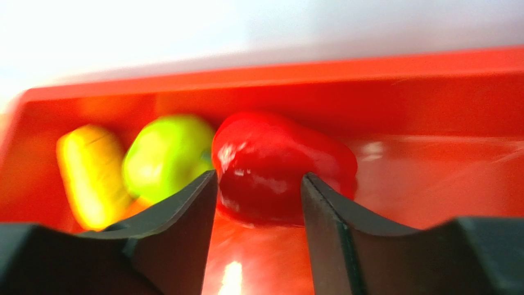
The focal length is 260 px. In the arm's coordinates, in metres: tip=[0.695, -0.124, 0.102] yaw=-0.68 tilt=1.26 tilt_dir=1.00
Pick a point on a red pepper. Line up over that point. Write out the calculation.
Red pepper: at (279, 162)
Where the gripper would land: (257, 177)
Offset right in the picture ≈ 0.015 m
Offset up in the picture ≈ 0.006 m
Picture right, in the arm's axes = (cos(yaw), sin(yaw)) = (cos(-0.68), sin(-0.68)) = (0.778, -0.629)
Picture up, in the arm's axes = (-sin(yaw), cos(yaw)) = (0.629, 0.778)
Move = offset right × picture right + offset up × picture up = 0.015 × (0.778, -0.629) + 0.006 × (0.629, 0.778) = (0.015, -0.005) m
Goal = tip + move = (0.695, -0.124) + (0.015, -0.005) = (0.710, -0.129) m
Length of the move = √(0.015² + (-0.005)²) = 0.016 m
Lined up already (within 0.02 m)? 0.016 < 0.02, so yes
